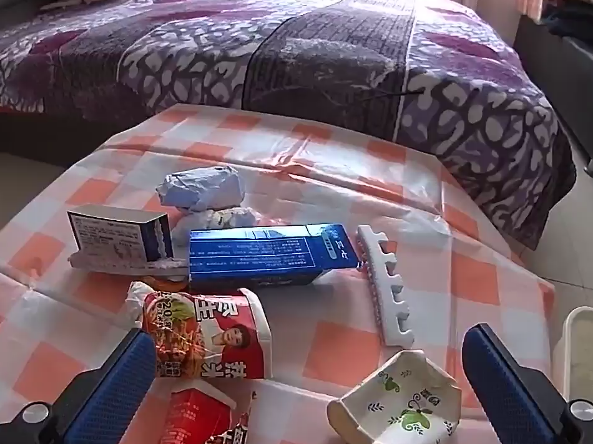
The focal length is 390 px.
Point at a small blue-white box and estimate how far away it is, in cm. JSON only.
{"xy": [249, 255], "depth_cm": 30.7}
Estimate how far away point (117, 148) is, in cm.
49.6
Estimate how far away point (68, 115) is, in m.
0.75
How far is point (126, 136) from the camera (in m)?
0.52
